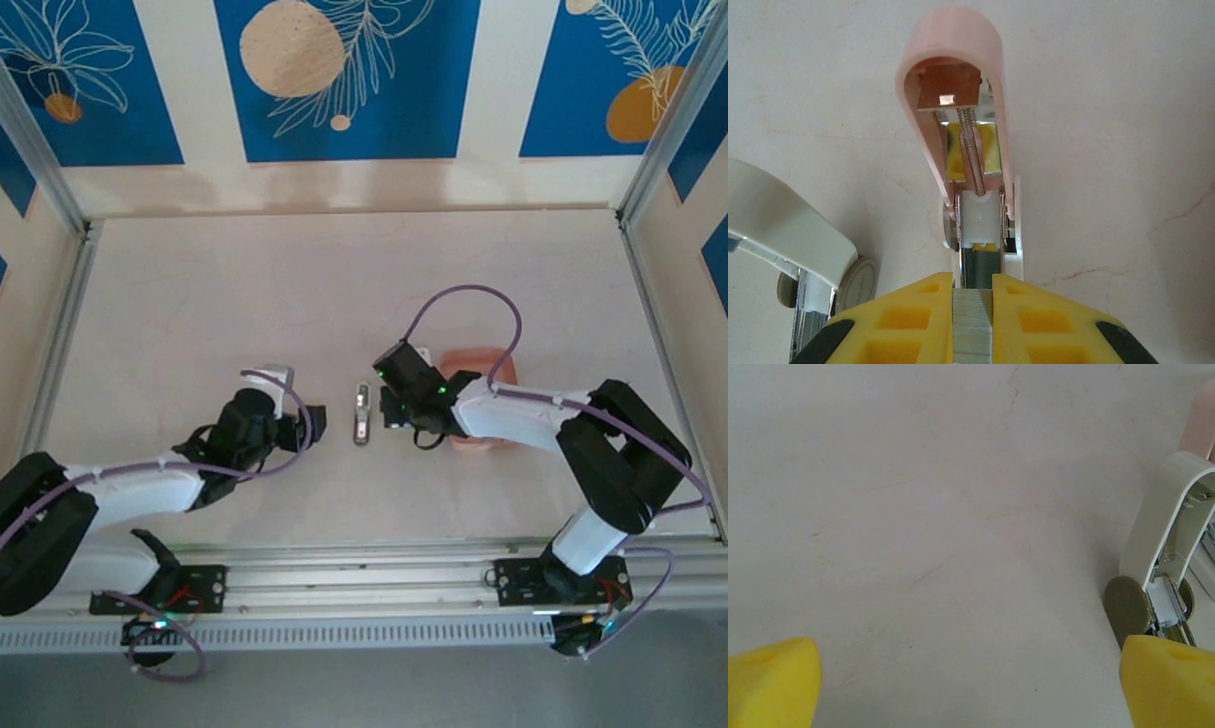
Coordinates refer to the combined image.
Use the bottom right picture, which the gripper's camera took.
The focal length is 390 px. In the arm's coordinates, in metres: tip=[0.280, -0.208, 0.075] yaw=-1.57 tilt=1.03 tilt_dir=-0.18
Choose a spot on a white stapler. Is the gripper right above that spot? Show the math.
White stapler: at (1168, 511)
Spot straight below the gripper: (923, 689)
Error right in the picture ≈ 0.078 m
Error up in the picture ≈ 0.056 m
Picture right, in the arm's axes = (cos(yaw), sin(yaw)) = (cos(-1.57), sin(-1.57)) = (0.001, -1.000)
Picture up, in the arm's axes = (-sin(yaw), cos(yaw)) = (1.000, 0.001)
Move = error right * picture right + error up * picture up = 0.078 * (0.001, -1.000) + 0.056 * (1.000, 0.001) = (0.056, -0.078) m
Goal = tip + move = (0.280, -0.208) + (0.056, -0.078) = (0.336, -0.286) m
Distance to move = sqrt(0.056^2 + (-0.078)^2) = 0.096 m
Lined up (within 0.02 m)? 0.096 >= 0.02, so no
